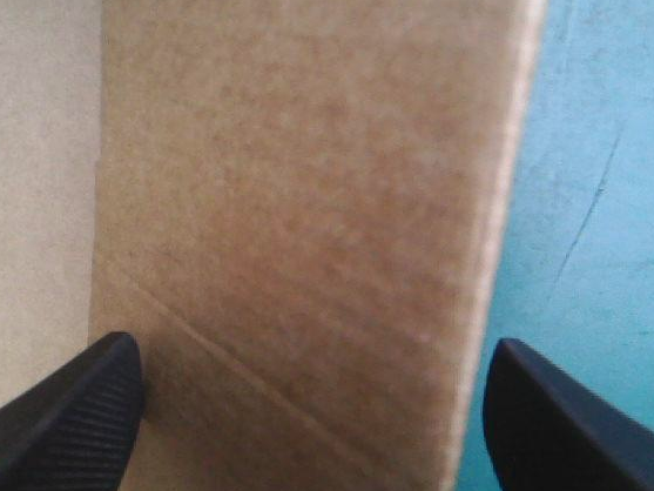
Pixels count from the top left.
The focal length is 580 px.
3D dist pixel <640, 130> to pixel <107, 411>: 15 cm.
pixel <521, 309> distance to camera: 18 cm.
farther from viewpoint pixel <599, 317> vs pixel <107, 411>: Pixel <599, 317>.
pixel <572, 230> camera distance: 17 cm.
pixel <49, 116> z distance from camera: 18 cm.
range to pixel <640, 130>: 17 cm.
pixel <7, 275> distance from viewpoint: 19 cm.
